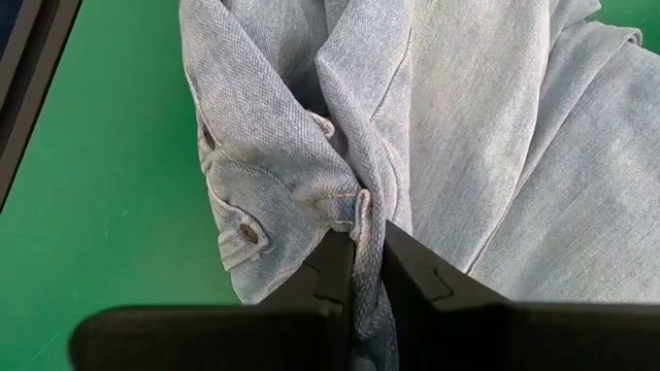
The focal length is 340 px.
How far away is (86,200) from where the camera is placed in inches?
7.47

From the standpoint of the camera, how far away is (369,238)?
88 millimetres

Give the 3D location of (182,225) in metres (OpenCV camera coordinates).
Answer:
(-0.092, 0.024, 0.209)

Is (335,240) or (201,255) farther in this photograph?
(201,255)

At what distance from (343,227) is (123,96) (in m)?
0.164

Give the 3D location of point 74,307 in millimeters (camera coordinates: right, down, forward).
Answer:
(-151, 72, 197)

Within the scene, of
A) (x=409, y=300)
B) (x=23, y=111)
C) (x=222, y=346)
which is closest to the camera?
(x=222, y=346)

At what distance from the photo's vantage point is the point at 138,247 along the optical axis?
7.98 inches

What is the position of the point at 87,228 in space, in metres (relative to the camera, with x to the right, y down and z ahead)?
(-0.140, 0.024, 0.192)

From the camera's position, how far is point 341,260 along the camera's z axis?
7.6cm

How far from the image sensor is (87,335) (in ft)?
0.116

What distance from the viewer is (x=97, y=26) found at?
17.8 cm

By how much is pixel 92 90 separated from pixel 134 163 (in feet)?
0.146

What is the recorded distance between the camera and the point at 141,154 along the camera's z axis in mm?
195

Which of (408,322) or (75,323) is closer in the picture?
(408,322)

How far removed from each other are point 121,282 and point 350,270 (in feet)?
0.618

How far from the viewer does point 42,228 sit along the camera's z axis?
7.30 inches

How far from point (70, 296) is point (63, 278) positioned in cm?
1.2

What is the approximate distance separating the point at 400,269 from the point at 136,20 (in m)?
0.197

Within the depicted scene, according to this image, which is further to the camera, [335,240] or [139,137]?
[139,137]

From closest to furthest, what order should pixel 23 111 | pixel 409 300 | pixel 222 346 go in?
pixel 222 346 → pixel 409 300 → pixel 23 111

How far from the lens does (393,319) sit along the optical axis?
0.275 feet

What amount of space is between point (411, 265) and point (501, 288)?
14.8 centimetres
